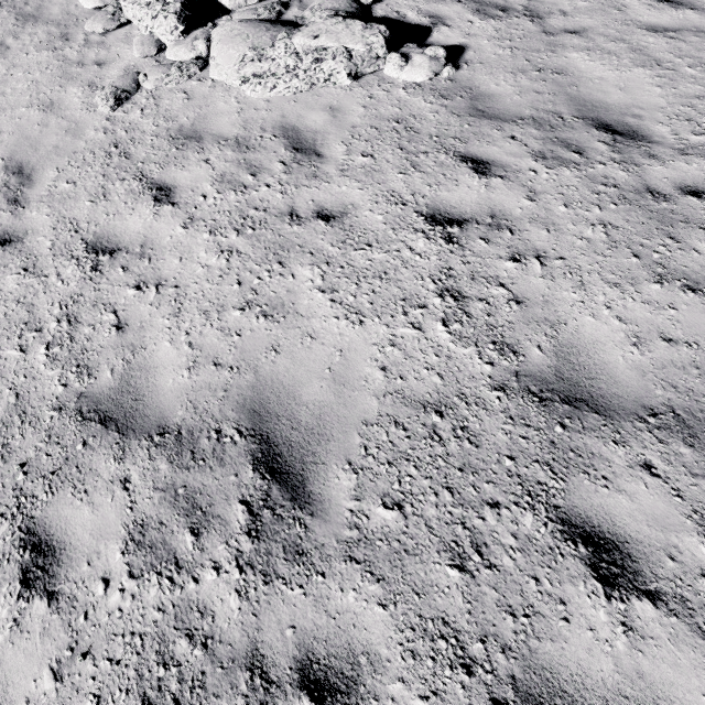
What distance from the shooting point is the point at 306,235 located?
4094 millimetres

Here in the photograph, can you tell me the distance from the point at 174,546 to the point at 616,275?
181 inches

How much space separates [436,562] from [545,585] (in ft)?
2.30

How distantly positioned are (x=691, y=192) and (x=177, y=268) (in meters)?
5.86

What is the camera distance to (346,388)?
126 inches

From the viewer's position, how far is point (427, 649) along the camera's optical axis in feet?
7.25

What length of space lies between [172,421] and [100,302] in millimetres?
1833

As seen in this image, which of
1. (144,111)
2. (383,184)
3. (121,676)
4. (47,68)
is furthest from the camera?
(47,68)

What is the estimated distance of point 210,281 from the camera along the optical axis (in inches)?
155

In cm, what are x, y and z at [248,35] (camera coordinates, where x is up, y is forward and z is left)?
(517, 575, 170)

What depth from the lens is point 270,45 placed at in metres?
5.62

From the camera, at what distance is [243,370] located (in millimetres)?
3393

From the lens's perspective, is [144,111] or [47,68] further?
[47,68]

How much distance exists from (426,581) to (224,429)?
1993 millimetres

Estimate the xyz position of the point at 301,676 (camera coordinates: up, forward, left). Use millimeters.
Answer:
(-2033, 2209, 321)

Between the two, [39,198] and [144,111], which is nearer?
[39,198]

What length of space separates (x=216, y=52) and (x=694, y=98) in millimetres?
7107

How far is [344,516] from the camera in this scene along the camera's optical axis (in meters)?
2.65

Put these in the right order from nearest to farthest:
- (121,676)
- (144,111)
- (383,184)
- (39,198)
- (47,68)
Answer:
(121,676) → (383,184) → (39,198) → (144,111) → (47,68)

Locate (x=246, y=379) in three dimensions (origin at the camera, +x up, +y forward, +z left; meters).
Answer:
(-0.26, 3.35, 1.01)

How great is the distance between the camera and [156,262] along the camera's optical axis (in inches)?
163

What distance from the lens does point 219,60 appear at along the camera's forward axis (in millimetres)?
5789

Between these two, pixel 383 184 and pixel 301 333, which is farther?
pixel 383 184
